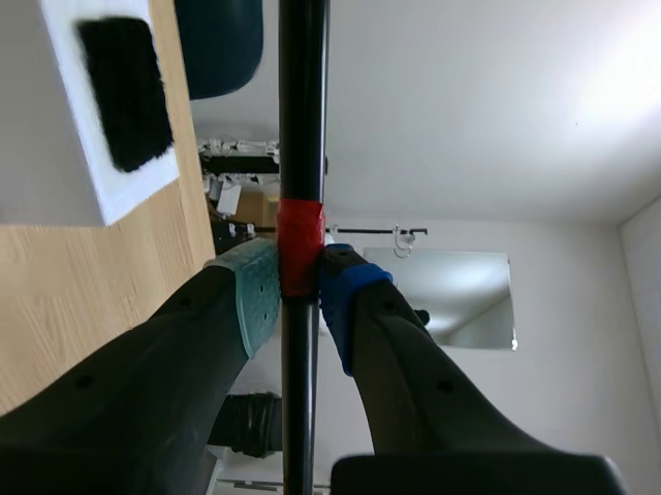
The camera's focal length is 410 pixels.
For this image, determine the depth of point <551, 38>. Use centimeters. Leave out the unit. 135
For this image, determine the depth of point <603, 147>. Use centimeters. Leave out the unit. 191
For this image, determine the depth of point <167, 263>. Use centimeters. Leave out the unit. 51
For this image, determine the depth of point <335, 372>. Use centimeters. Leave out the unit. 255
